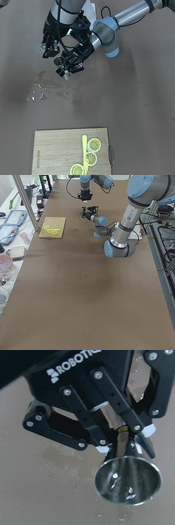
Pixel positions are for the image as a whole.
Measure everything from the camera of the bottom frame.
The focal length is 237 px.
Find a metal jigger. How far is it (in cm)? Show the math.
Location: (128, 480)
Endpoints: (94, 480), (161, 480)
Size in pixels = 161 - 94 = 67 px
True size: about 4.7 cm
Distance = focal length * true size / size in pixels = 237 * 4.7 / 67 = 16.6 cm
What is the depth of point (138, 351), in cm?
15.7
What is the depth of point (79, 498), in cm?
45.7
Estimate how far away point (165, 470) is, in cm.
42.3
